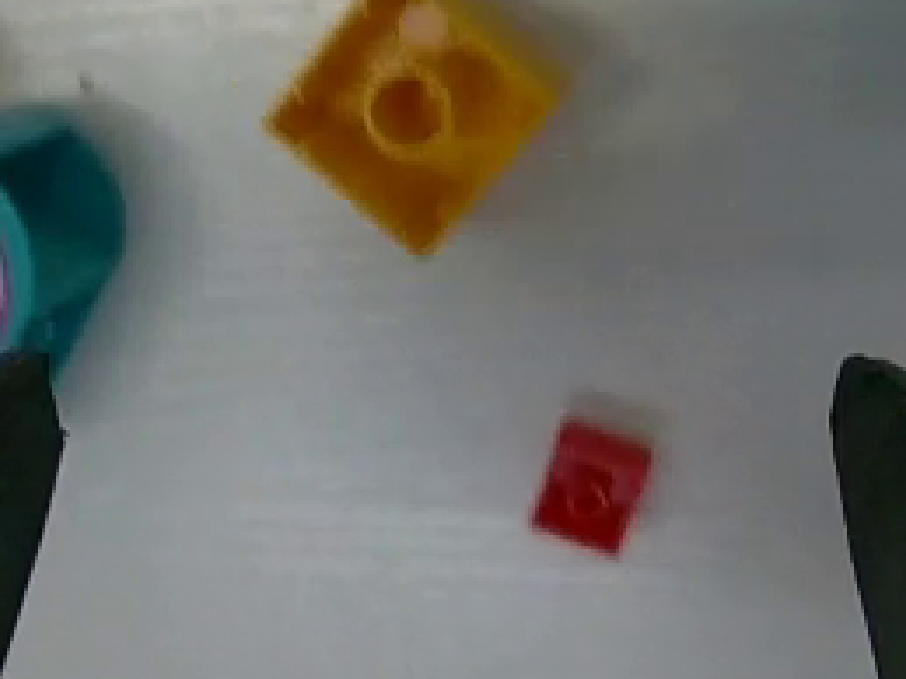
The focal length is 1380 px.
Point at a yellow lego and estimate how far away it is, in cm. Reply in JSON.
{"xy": [418, 103], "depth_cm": 20.3}
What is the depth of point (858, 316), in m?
0.213
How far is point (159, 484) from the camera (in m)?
0.243
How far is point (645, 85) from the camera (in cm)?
21.1
